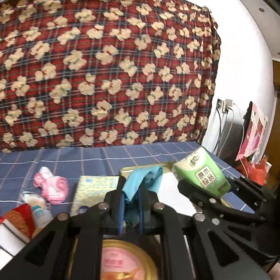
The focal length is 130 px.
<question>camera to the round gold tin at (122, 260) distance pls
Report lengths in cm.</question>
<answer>11.2 centimetres</answer>
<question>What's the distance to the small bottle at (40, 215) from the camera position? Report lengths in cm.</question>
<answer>14.7 centimetres</answer>
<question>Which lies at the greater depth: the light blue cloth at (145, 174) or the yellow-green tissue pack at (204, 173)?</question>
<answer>the yellow-green tissue pack</answer>
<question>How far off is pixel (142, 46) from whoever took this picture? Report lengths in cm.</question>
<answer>41.6 centimetres</answer>
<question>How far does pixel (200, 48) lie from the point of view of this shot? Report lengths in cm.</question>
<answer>52.6 centimetres</answer>
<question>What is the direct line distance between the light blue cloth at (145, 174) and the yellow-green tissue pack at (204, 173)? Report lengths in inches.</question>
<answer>3.0 inches</answer>
